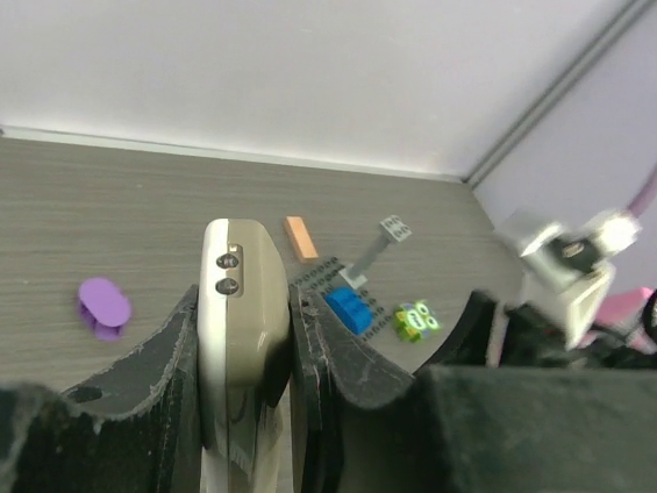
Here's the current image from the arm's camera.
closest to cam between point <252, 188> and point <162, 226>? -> point <162, 226>
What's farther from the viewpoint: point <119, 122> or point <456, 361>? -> point <119, 122>
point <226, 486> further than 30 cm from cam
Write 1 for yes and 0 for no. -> 0
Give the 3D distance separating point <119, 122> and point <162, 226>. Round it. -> approximately 19 cm
